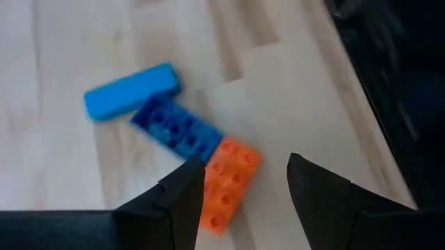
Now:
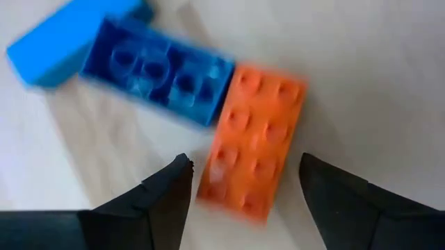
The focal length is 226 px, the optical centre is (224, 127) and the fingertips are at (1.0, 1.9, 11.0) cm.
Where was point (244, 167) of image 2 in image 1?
[216, 198]
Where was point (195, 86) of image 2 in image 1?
[195, 143]
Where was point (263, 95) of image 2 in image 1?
[234, 157]
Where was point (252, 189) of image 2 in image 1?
[218, 212]
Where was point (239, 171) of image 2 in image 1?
[212, 200]
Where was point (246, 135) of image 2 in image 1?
[220, 179]
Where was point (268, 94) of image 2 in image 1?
[237, 157]
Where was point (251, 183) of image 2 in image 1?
[218, 208]
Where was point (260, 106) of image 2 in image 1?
[232, 163]
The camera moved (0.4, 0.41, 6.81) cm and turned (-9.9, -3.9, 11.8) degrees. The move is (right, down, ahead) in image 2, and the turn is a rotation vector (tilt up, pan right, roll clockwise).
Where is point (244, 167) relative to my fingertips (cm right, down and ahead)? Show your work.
Same point in image 1: (216, 198)
Lens distortion: small
Corrected for the turn = (216, 198) rotated by (9.9, 3.9, -11.8) degrees = (242, 156)
Disparity in y = 156 - 167 = -11 px
Pixels from centre = 156 - 127 = 29 px
Depth = (focal length × move down - pixels from centre × move ahead) / disparity = (226 × 0.41 - 29 × 6.81) / (-11) = (92.66 - 197.49) / (-11) = -104.83 / (-11) = 9.5 cm
Right of the camera = (x - centre x) × depth / focal length = (244 - 224) × 9.5 / 226 = 0.8 cm
Down from the camera = (y - centre y) × depth / focal length = (167 - 127) × 9.5 / 226 = 1.7 cm
From the fingertips = (right, down, depth) - fingertips = (0.8, 1.7, 9.5) - (1.0, 1.9, 11.0) = (-0.2, -0.2, -1.5) cm
Between the fingers? yes
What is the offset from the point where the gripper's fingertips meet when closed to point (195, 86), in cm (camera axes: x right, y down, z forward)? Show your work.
Same point in image 1: (195, 143)
Lens distortion: small
Corrected for the turn = (195, 143) rotated by (9.9, 3.9, -11.8) degrees = (210, 108)
Disparity in y = 108 - 86 = 22 px
Pixels from centre = 108 - 127 = -19 px
Depth = (focal length × move down - pixels from centre × move ahead) / disparity = (226 × 0.41 - (-19) × 6.81) / 22 = (92.66 - (-129.39)) / 22 = 222.05 / 22 = 10.1 cm
Right of the camera = (x - centre x) × depth / focal length = (195 - 224) × 10.1 / 226 = -1.3 cm
Down from the camera = (y - centre y) × depth / focal length = (86 - 127) × 10.1 / 226 = -1.8 cm
From the fingertips = (right, down, depth) - fingertips = (-1.3, -1.8, 10.1) - (1.0, 1.9, 11.0) = (-2.3, -3.7, -0.9) cm
Between the fingers? no
